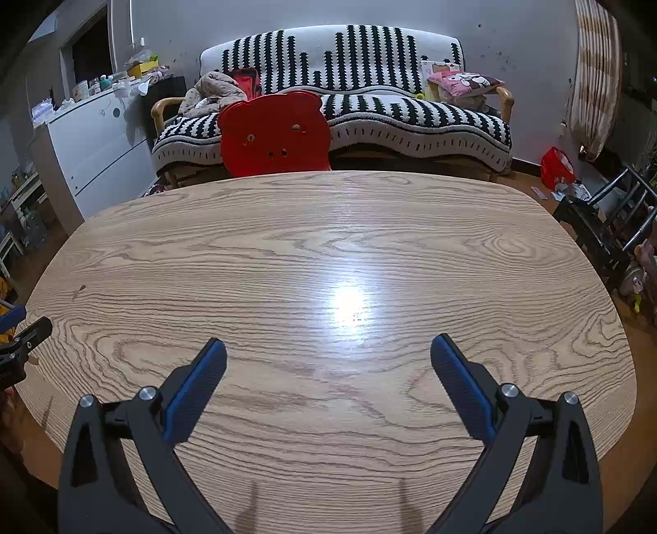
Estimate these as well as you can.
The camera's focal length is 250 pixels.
The distance from the camera to the surface at column 539, row 349 is 185 millimeters.
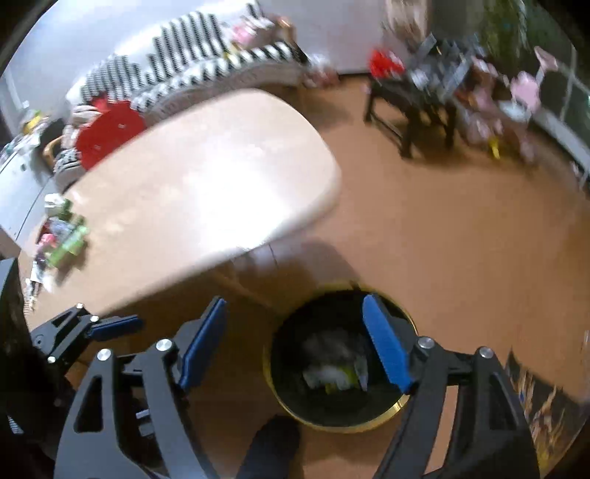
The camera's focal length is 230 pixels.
The distance from the camera to the surface at column 176, row 175 is 307 millimeters.
